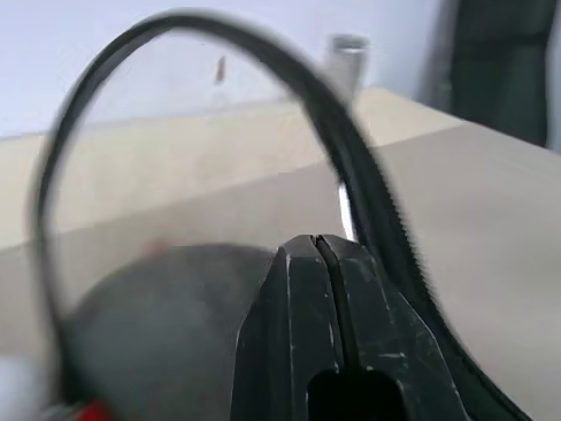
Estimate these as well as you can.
**How far away from the viewer does the surface at (319,286) sit, in mm?**
69 millimetres.

**how far away is the surface at (392,212) from the camera in this shot
Report lengths in mm.**
106 millimetres.

**Where along the depth axis is the surface at (332,312), counting from the camera, in mm?**
65 millimetres.

**Quick one: depth of the surface at (312,255), in mm?**
77 millimetres.

